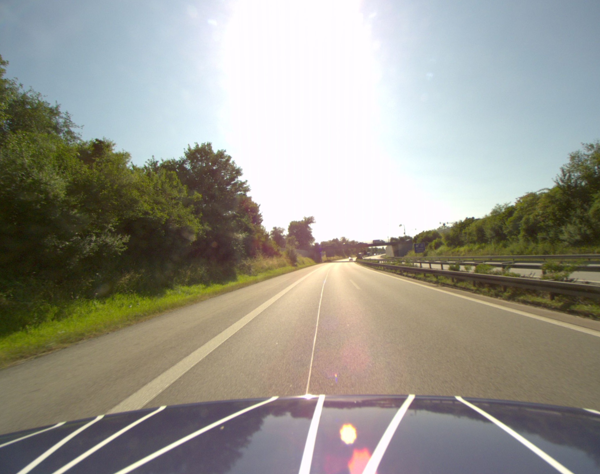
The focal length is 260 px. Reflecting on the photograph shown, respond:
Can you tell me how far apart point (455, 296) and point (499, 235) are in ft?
113

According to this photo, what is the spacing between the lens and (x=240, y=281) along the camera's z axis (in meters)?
22.1

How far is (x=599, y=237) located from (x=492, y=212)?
19.2 m

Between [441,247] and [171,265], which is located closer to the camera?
[171,265]

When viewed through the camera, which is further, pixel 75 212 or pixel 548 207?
pixel 548 207

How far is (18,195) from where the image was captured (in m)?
9.60

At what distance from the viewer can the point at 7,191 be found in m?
9.41

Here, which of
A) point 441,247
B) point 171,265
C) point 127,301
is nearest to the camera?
point 127,301

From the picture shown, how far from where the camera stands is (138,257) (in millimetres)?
15885

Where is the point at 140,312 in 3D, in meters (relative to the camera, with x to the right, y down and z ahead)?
(-5.39, 2.62, 9.33)

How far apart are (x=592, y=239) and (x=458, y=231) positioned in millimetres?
28309

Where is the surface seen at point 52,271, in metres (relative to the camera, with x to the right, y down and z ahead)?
(-10.00, 1.48, 11.67)

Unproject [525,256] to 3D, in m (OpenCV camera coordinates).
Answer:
(25.87, 2.19, 28.03)

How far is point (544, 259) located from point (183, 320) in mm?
28136

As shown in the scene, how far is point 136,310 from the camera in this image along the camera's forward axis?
991 centimetres

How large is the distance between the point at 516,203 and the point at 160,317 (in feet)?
143

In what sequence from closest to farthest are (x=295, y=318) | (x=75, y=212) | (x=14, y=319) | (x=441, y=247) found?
(x=295, y=318), (x=14, y=319), (x=75, y=212), (x=441, y=247)

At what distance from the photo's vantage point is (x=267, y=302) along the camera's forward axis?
33.7 feet

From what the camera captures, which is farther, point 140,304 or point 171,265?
point 171,265

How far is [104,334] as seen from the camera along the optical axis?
6.59 meters

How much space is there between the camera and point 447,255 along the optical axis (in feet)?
163

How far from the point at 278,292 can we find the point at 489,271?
9.50 meters

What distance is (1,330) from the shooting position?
7166mm
